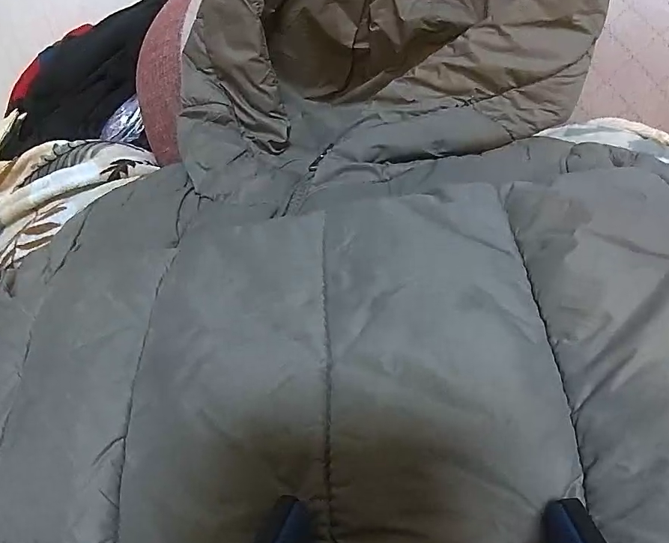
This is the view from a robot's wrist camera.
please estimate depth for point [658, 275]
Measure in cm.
12.0 cm.
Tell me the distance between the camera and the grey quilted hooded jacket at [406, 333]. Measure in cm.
13.2 cm.
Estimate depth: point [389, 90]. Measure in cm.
27.6 cm.
